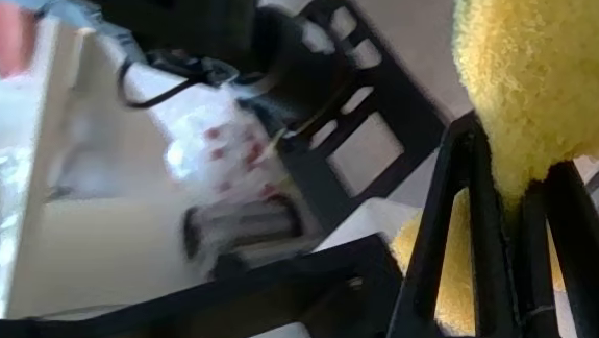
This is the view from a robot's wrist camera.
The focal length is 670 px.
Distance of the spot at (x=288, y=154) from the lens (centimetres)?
64.8 cm

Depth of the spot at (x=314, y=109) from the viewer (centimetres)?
60.3 cm

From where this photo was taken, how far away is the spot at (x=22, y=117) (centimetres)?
148.6 cm

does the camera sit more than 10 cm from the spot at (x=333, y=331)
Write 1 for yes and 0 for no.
1

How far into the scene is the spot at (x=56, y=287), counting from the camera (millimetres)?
1673 mm

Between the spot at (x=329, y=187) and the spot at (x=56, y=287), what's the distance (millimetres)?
1228 mm

